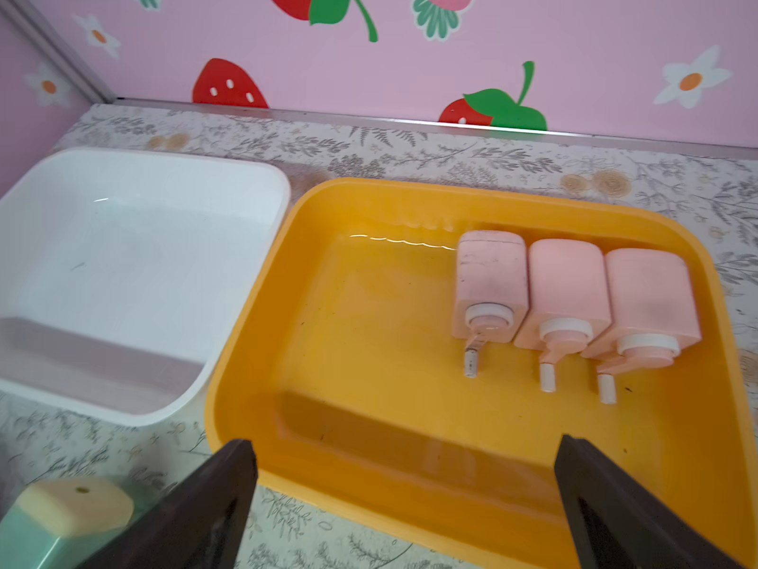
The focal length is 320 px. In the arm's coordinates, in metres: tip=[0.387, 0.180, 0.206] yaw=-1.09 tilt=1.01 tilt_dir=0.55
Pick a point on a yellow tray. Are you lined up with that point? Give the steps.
Yellow tray: at (373, 319)
Where the gripper would land if lowered straight down: (432, 477)
Gap right in the picture ≈ -0.054 m
Gap up in the picture ≈ 0.130 m
Picture right, in the arm's axes = (cos(yaw), sin(yaw)) = (cos(-1.09), sin(-1.09)) = (0.462, -0.887)
Picture up, in the arm's axes = (-sin(yaw), cos(yaw)) = (0.887, 0.462)
Move = gap right * picture right + gap up * picture up = -0.054 * (0.462, -0.887) + 0.130 * (0.887, 0.462) = (0.090, 0.108) m
New position = tip + move = (0.387, 0.180) + (0.090, 0.108) = (0.477, 0.288) m
Distance to move = sqrt(0.090^2 + 0.108^2) = 0.141 m
Lined up (within 0.02 m)? 0.141 >= 0.02, so no
